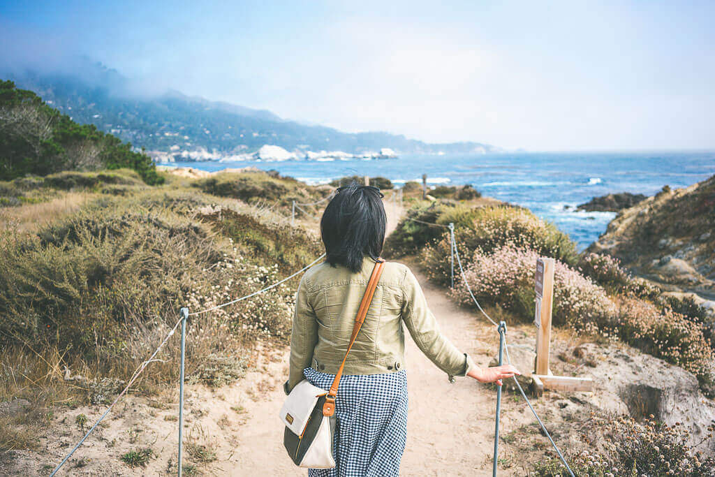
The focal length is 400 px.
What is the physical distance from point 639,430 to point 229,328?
458cm

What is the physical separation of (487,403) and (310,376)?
3547mm

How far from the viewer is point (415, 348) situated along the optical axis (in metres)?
6.18

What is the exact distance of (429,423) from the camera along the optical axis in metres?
4.32

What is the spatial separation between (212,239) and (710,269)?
11574 millimetres

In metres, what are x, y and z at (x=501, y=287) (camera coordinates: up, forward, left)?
(-0.87, 7.07, -2.57)

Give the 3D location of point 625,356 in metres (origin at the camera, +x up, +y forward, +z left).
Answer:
(-1.62, 5.46, -3.69)

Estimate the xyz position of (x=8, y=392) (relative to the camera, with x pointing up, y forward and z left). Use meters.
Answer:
(-1.33, 3.43, 3.02)

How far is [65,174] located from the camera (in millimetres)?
15938

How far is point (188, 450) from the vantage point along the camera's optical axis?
3.43 meters

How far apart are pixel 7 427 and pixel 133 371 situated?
1145mm

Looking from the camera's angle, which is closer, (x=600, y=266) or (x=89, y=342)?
(x=89, y=342)

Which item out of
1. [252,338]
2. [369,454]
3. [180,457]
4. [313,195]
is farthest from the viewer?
[313,195]

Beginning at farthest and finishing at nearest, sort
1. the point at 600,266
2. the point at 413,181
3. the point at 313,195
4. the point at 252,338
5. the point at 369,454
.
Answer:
the point at 413,181
the point at 313,195
the point at 600,266
the point at 252,338
the point at 369,454

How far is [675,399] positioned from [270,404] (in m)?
4.95

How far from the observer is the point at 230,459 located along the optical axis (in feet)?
11.4

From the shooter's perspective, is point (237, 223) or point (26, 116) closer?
point (237, 223)

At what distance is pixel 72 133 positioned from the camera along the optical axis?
67.3 feet

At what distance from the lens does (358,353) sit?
1.74 m

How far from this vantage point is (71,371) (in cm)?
395

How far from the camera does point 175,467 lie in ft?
10.4

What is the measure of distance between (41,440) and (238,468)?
150 centimetres

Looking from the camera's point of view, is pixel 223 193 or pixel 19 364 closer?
pixel 19 364
